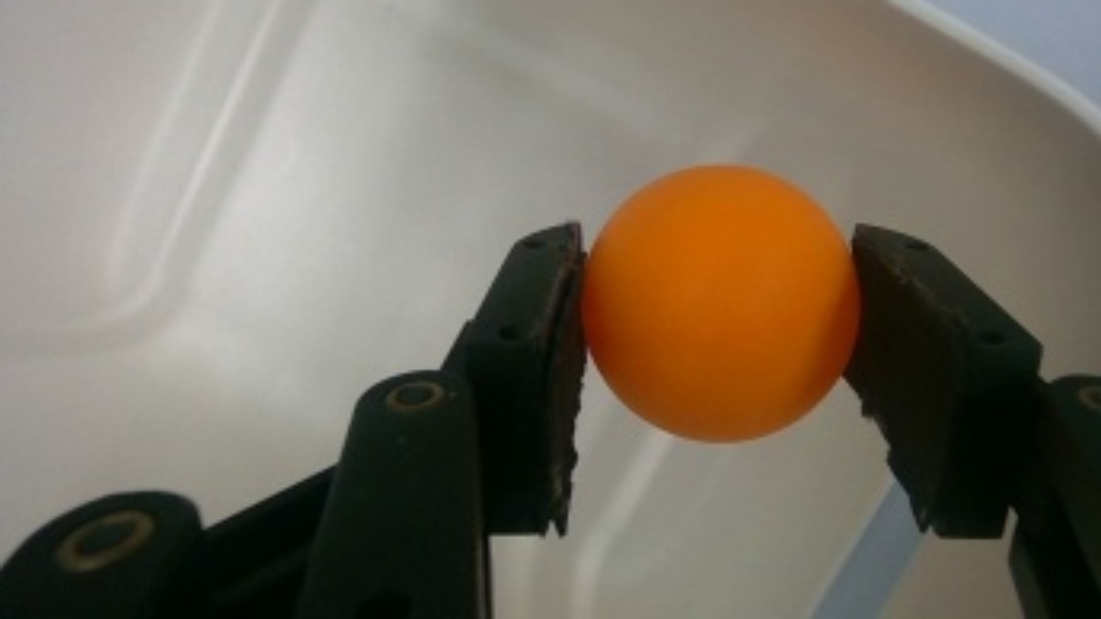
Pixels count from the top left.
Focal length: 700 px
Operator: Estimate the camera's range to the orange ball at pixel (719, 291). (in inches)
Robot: 3.0 in
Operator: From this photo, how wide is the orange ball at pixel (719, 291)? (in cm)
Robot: 3.4 cm
